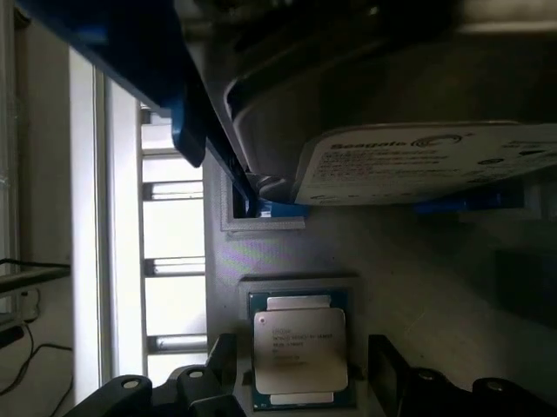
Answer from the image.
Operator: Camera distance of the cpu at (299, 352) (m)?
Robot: about 0.151 m
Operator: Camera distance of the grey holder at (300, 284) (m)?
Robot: about 0.159 m
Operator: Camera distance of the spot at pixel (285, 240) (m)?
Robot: about 0.167 m
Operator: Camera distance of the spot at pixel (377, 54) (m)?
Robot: about 0.031 m
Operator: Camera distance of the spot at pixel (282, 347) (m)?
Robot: about 0.151 m
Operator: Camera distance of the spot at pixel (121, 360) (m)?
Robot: about 0.173 m
